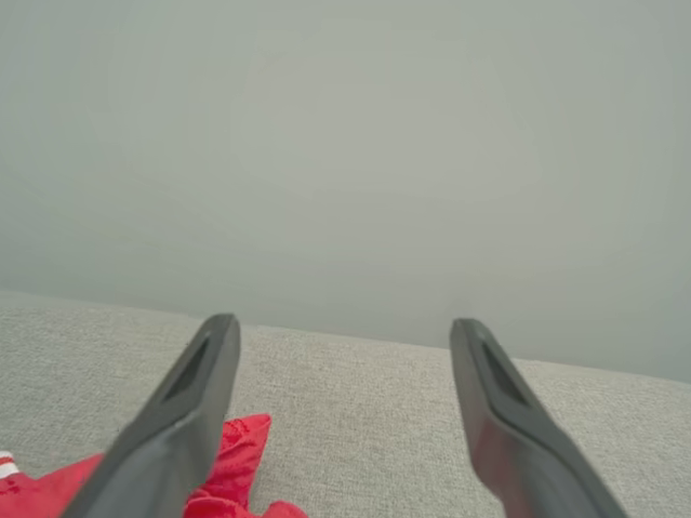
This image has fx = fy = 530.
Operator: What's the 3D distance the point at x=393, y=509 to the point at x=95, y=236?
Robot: approx 50.2 centimetres
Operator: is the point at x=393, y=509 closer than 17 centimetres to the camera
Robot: No.
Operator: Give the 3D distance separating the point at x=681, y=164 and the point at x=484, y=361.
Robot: Straight line: 53.4 centimetres.
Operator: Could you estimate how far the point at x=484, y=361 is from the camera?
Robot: Its depth is about 9.2 centimetres.
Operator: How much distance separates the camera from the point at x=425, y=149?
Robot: 53.6 centimetres or so.
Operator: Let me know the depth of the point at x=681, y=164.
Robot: Roughly 52.2 centimetres.
